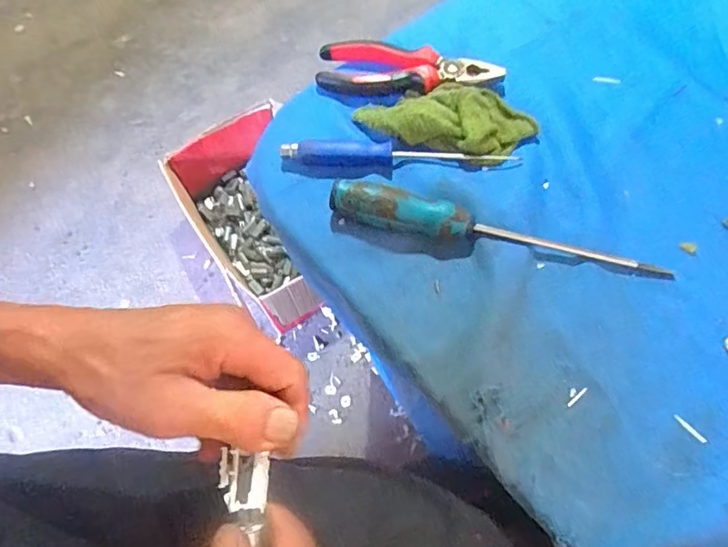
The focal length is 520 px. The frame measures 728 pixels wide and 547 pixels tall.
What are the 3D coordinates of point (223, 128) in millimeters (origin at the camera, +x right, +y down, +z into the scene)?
(-283, -292, 1058)

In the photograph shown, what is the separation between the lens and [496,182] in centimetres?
41.7

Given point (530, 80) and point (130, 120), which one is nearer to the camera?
point (530, 80)

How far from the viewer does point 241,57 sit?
137.7 cm

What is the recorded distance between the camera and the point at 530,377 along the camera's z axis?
0.347 m

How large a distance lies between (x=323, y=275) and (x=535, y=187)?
18.2cm

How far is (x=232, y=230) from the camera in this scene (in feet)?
3.518

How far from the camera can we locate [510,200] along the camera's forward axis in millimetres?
408

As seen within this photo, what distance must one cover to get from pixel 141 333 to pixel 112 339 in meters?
0.013

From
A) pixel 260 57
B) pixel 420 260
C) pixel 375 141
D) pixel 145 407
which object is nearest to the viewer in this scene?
pixel 145 407

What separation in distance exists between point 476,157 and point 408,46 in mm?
127

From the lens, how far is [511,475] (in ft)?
1.070

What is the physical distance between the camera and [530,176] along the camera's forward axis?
0.420 m

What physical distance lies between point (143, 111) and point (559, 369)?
4.116ft

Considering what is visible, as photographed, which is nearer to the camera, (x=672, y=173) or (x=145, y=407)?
(x=145, y=407)

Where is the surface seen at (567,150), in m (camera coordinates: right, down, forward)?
(0.168, -0.101, 0.433)

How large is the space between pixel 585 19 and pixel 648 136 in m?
0.143

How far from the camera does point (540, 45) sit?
48.0 centimetres

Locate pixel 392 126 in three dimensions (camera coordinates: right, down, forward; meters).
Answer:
(0.023, -0.119, 0.427)

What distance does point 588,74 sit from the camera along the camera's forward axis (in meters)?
0.468

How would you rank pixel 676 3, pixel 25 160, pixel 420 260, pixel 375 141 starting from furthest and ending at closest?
1. pixel 25 160
2. pixel 676 3
3. pixel 375 141
4. pixel 420 260

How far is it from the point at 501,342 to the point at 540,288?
54 mm
